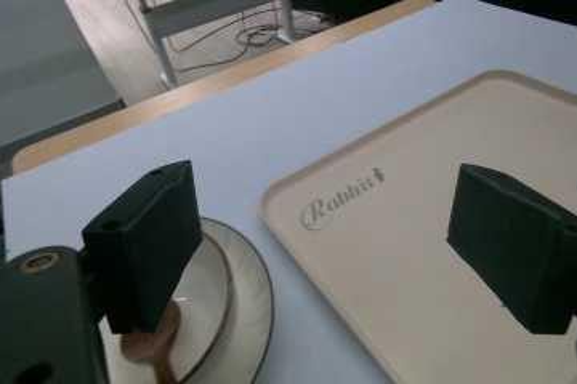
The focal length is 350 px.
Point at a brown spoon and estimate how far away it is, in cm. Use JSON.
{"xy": [146, 348], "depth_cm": 19.8}
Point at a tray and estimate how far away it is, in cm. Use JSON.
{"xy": [356, 212], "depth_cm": 31.9}
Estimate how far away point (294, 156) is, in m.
0.384
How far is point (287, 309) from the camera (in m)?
0.262
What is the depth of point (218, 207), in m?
0.342
